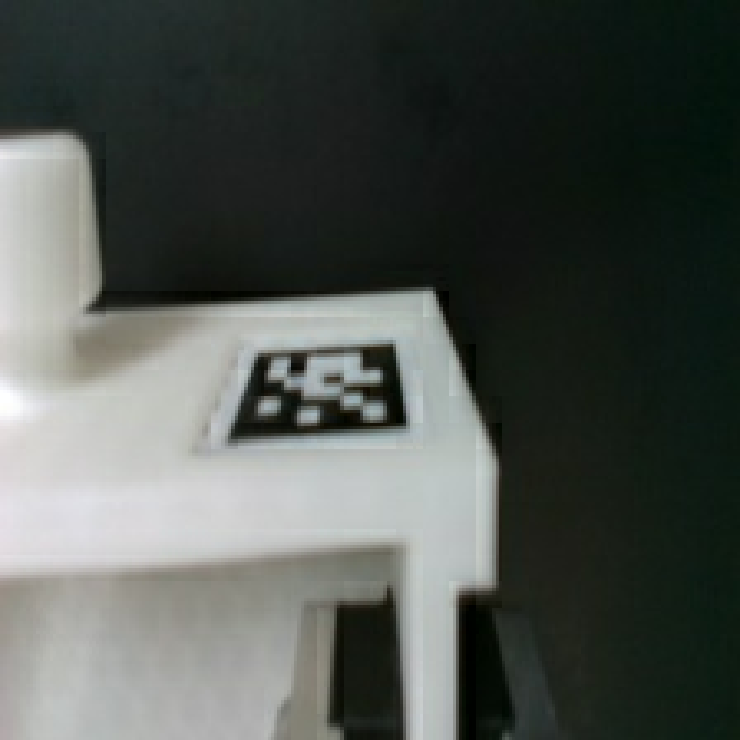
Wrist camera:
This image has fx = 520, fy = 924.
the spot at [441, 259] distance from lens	10.1cm
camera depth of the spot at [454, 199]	9.9cm
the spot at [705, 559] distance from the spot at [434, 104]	8.0cm
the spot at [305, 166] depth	9.7cm
